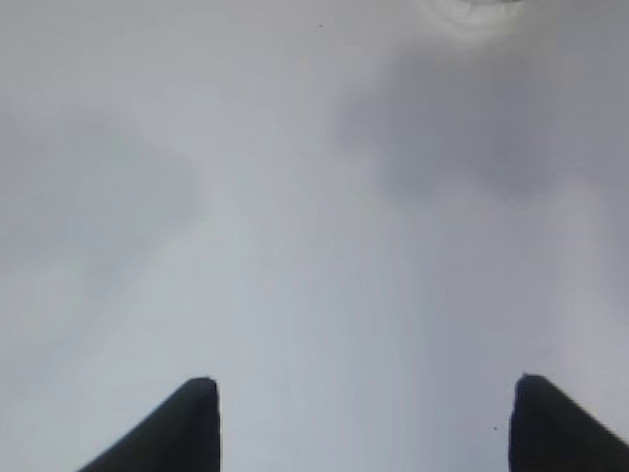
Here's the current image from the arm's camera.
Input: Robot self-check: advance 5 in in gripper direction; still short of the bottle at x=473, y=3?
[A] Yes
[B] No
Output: [A]
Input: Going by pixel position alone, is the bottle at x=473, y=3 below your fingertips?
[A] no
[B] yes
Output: [A]
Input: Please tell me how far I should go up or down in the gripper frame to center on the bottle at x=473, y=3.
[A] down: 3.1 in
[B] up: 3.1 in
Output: [B]
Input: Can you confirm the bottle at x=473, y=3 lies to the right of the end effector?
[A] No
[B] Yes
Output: [B]
